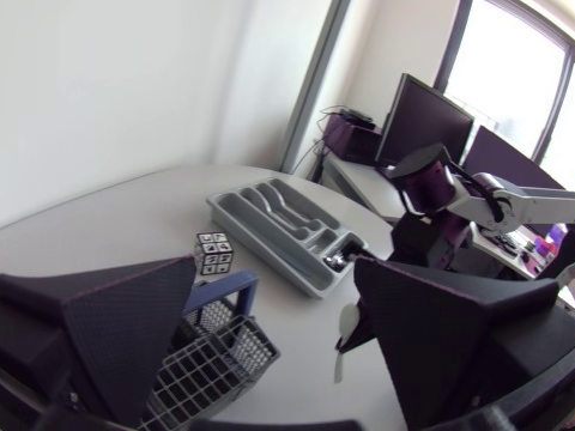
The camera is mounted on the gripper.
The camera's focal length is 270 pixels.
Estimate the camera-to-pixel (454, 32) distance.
150.6 cm, roughly.
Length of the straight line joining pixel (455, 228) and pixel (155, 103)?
I get 74.2 cm.
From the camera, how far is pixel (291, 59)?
I'd say 108.2 cm.
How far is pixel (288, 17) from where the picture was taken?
88.4 cm from the camera.
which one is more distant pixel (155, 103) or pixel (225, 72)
It's pixel (225, 72).
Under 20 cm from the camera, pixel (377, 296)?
Yes
